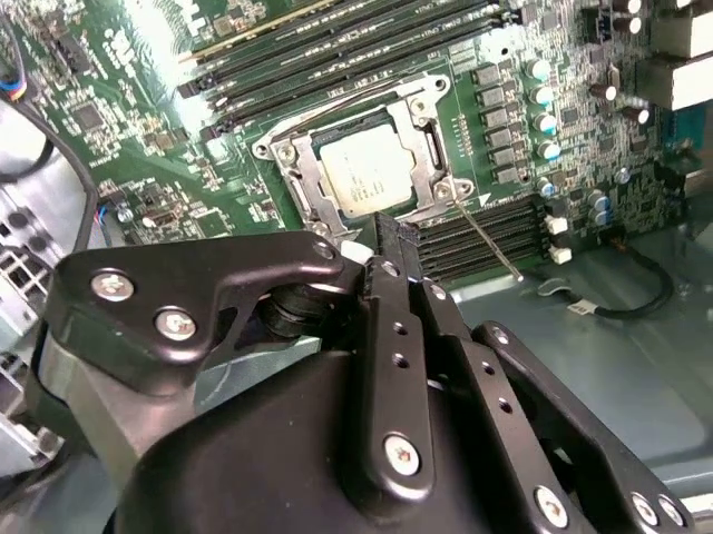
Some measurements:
(1) what depth is the spot at (95, 69) at
Answer in centimeters.
Solution: 20.6 cm
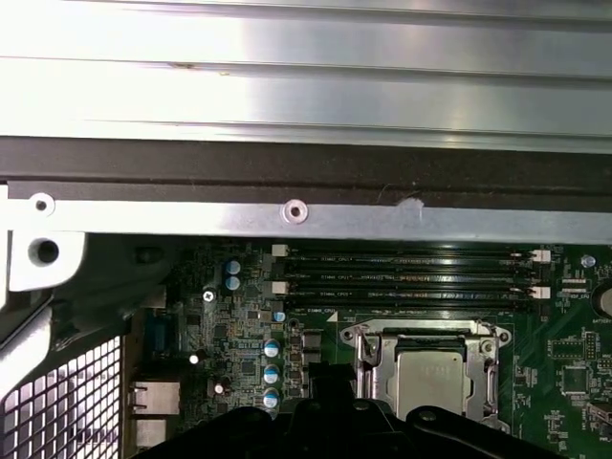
(2) what depth is the spot at (419, 142) at
Answer in centimeters.
Solution: 25.2 cm
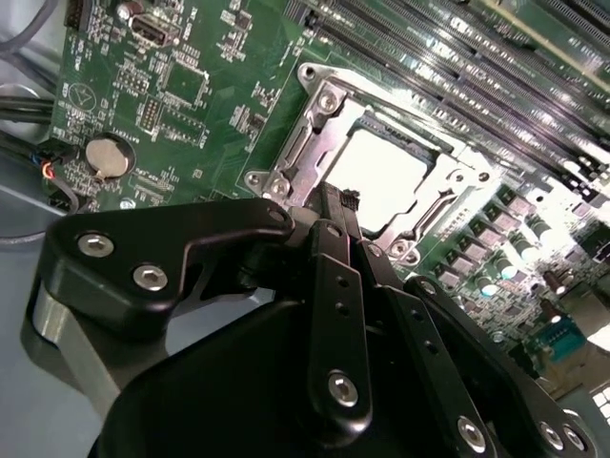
(3) what depth is the spot at (355, 242) at
Answer in centimeters.
Solution: 13.1 cm
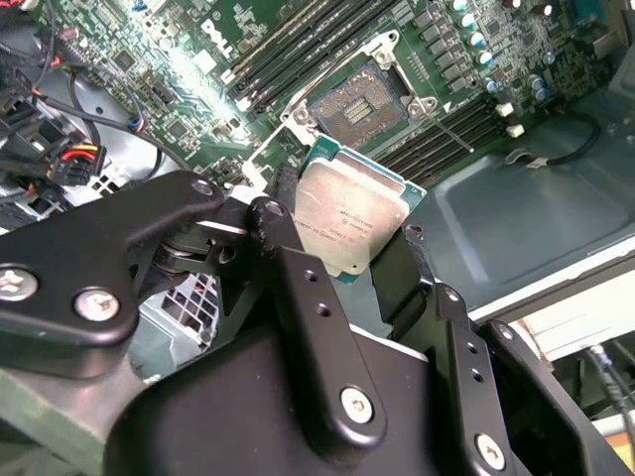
(4) what depth is the spot at (607, 182) at
Answer in centimeters.
Solution: 22.6 cm
